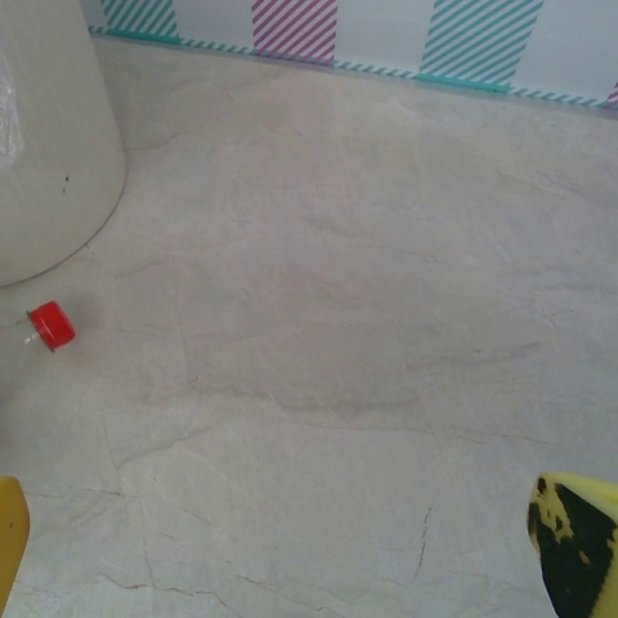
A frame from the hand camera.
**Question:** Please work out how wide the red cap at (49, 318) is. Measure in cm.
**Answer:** roughly 2.2 cm

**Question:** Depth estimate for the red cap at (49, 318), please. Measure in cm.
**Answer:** roughly 34.8 cm

